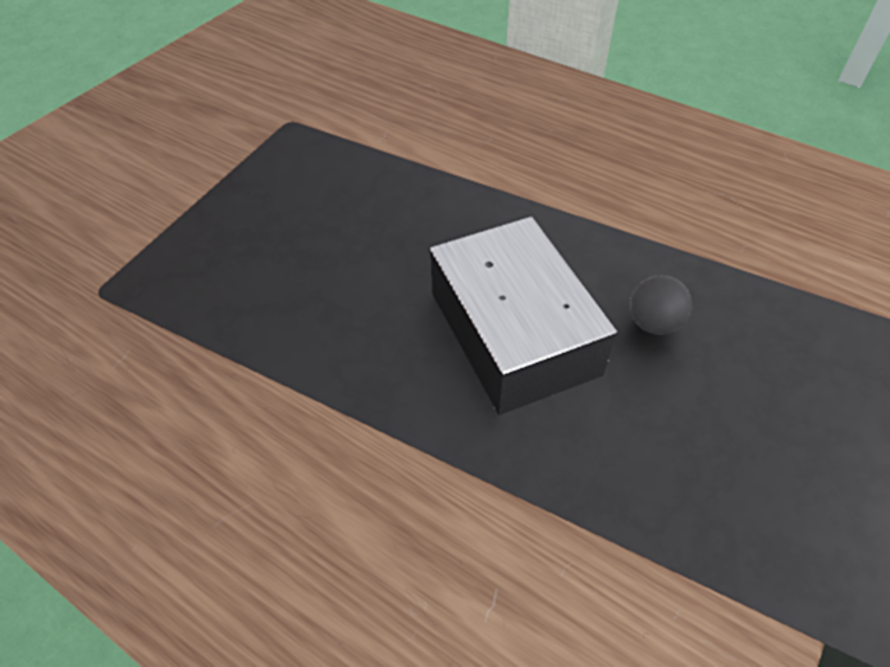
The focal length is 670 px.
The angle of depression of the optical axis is 52 degrees.
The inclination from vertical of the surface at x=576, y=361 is 0 degrees.
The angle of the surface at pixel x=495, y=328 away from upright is 90 degrees.
